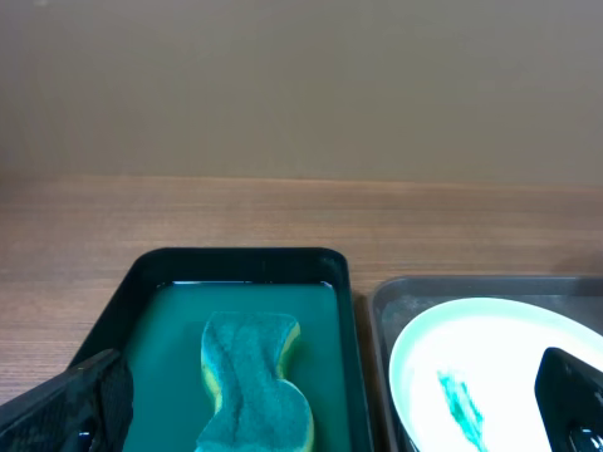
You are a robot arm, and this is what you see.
### How far off is the spot at <377, 425> from whoever took this picture?
261 mm

### how about the spot at <101, 245>, is it farther than 200 mm from the camera
True or false?
true

### Could you estimate how far the spot at <143, 219> is from the camera?
515 mm

### Out of the spot at <45, 21> and the spot at <545, 396>, which is closer in?
the spot at <545, 396>

### Straight-line distance, the spot at <101, 245> to the spot at <418, 382>?
363 mm

### which one closer to camera, the spot at <418, 382> or the spot at <578, 204>?
the spot at <418, 382>

